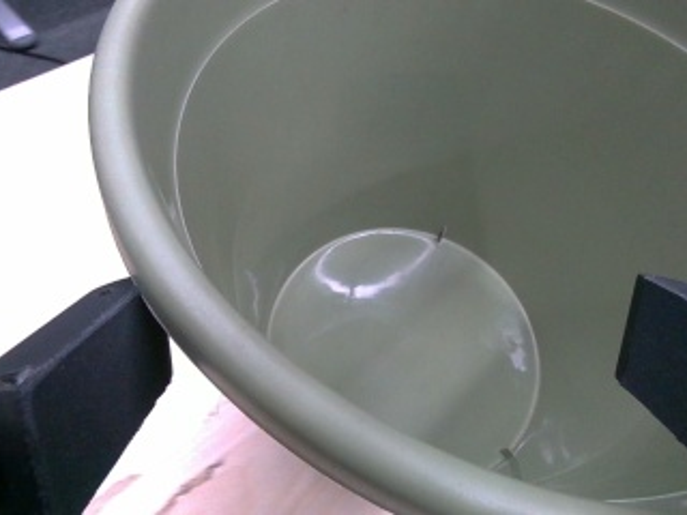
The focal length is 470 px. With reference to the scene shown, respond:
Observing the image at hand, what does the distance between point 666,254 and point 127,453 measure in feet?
0.873

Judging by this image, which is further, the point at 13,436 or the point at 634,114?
the point at 634,114

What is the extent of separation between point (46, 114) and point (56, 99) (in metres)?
0.017

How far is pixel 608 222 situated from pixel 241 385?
0.180 metres

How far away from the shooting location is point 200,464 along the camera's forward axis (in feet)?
0.789

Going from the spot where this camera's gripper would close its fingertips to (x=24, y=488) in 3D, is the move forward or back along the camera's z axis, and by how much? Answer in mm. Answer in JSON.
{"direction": "back", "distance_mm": 58}

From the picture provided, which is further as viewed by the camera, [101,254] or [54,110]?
[54,110]

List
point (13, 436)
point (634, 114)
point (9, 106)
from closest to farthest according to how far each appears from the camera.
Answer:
point (13, 436) < point (634, 114) < point (9, 106)

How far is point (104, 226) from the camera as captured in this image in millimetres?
313

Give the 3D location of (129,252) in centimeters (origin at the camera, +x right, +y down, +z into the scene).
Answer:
(-3.6, -0.1, 7.8)

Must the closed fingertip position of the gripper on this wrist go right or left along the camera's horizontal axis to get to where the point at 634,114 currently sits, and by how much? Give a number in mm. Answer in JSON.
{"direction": "right", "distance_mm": 104}

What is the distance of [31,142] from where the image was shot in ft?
1.137

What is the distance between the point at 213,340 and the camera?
70 millimetres

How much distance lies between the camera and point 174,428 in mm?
249

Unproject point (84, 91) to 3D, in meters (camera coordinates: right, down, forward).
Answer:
(-0.209, -0.134, 0.378)

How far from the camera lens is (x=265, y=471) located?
241 millimetres

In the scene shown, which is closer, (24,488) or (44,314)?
(24,488)

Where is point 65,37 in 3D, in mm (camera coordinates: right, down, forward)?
(-846, -670, 1424)

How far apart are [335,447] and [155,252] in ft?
0.138

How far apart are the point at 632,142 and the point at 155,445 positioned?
0.870ft

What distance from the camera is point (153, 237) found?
7.8 centimetres

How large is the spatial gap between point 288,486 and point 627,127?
22.8cm

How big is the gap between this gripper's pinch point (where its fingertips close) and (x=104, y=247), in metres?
0.254

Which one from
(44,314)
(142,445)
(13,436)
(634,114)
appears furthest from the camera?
(44,314)

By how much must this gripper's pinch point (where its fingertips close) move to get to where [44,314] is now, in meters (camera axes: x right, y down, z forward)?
(-0.190, 0.026, 0.165)

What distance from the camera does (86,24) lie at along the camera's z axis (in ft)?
4.802

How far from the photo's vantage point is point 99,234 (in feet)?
1.016
